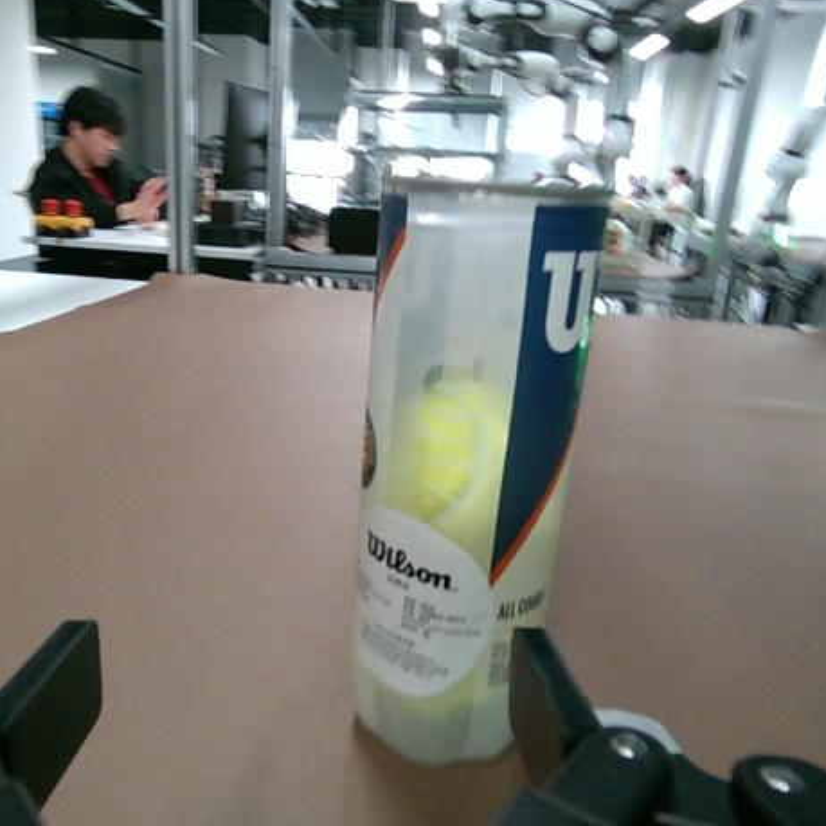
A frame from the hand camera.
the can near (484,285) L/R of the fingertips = Right.
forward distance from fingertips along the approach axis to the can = 1.7 in.
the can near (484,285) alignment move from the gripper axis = Right 1.9 in, up 3.6 in.
